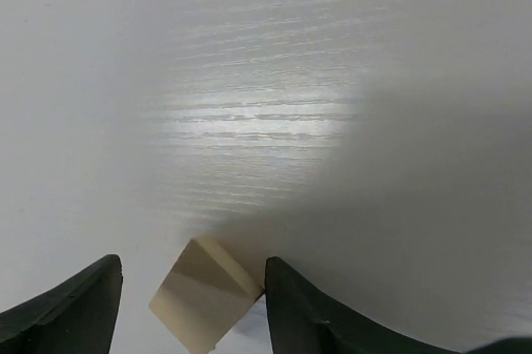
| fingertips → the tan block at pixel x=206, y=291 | 11mm |
